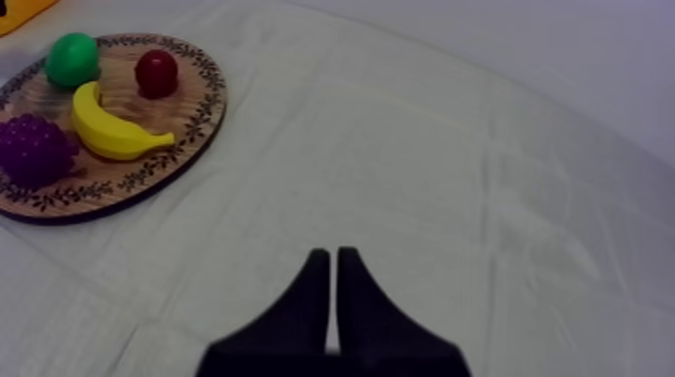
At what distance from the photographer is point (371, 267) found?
1.025 feet

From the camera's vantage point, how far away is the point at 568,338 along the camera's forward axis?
0.967ft

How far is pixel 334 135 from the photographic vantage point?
0.406 metres

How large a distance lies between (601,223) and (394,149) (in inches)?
10.98

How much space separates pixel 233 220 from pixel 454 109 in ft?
1.062

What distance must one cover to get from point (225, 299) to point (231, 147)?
0.527ft

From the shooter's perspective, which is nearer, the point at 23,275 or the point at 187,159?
the point at 23,275

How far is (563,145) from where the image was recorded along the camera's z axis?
0.502 m

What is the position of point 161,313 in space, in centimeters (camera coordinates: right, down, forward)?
(-13.4, 8.8, 24.5)

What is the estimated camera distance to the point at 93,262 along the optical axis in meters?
0.255

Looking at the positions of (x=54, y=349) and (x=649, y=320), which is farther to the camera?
(x=649, y=320)

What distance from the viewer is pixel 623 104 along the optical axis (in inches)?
21.75

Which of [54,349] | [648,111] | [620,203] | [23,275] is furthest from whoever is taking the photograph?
[648,111]

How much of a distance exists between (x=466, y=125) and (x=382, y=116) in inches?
4.51

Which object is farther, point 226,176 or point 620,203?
point 620,203

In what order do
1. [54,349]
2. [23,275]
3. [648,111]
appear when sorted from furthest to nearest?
[648,111]
[23,275]
[54,349]

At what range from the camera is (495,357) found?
0.894 feet

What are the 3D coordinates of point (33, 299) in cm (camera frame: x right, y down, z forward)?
(-24.3, 8.5, 22.1)

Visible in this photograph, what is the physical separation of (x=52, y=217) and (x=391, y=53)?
0.484 meters

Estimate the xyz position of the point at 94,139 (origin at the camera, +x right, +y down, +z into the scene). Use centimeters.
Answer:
(-23.8, -4.7, 30.8)

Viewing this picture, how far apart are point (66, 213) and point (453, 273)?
33.5cm

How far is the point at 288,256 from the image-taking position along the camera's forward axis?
0.987 feet

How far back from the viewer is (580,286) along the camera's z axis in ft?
1.110
